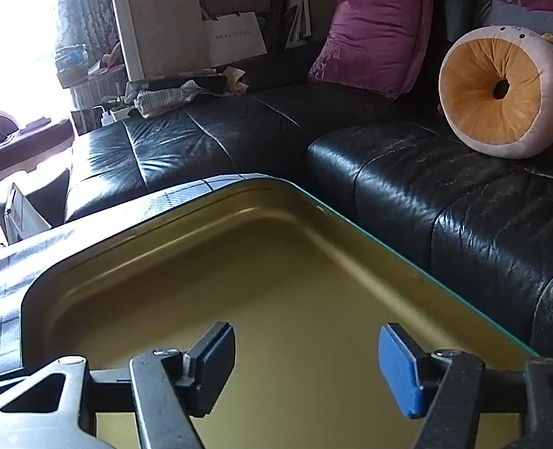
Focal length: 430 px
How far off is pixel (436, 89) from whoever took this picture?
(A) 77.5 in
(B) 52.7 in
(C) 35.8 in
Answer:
(B) 52.7 in
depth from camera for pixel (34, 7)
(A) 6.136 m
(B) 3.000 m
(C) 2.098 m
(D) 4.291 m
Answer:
(C) 2.098 m
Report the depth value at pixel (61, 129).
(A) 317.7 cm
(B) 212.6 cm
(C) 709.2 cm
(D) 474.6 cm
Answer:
(B) 212.6 cm
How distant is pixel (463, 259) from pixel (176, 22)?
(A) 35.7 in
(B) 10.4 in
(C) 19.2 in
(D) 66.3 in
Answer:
(D) 66.3 in
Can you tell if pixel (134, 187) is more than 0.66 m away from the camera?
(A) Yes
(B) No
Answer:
(A) Yes
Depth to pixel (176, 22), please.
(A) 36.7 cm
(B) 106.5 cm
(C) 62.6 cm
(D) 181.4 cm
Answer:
(D) 181.4 cm
